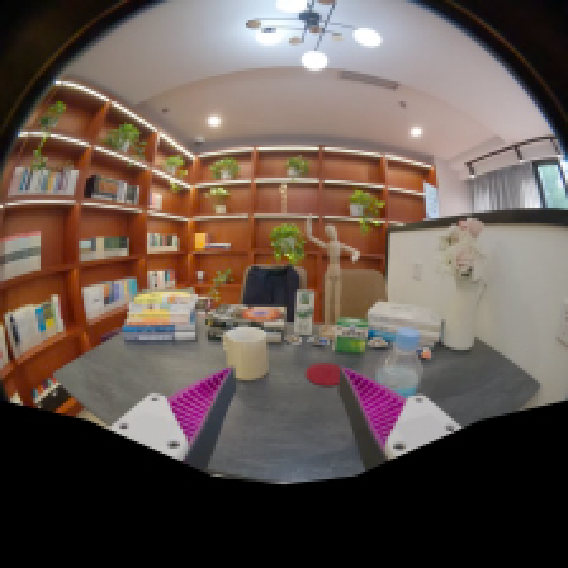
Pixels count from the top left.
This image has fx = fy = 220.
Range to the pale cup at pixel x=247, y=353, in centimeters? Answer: 40 cm
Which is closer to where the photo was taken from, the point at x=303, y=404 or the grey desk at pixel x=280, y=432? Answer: the grey desk at pixel x=280, y=432
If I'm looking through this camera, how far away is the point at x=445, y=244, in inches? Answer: 21 in
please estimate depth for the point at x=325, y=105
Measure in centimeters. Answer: 158 cm
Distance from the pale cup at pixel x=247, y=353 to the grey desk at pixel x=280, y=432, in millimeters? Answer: 167 mm
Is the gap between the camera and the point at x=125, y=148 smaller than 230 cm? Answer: yes
